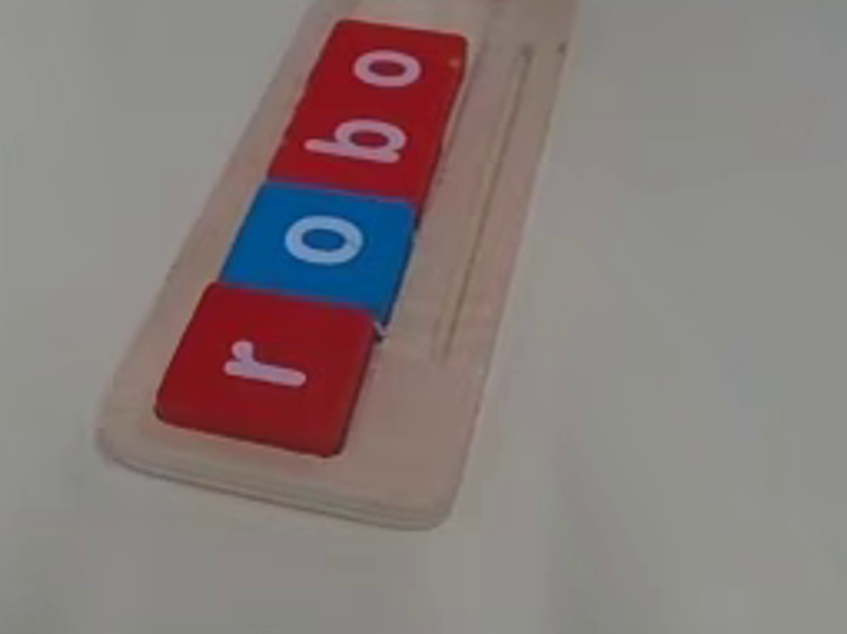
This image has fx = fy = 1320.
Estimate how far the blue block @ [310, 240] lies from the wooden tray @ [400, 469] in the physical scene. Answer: 5.9cm.
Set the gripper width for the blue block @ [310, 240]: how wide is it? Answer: 3.4cm.
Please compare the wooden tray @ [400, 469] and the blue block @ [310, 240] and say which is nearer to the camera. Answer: The wooden tray.
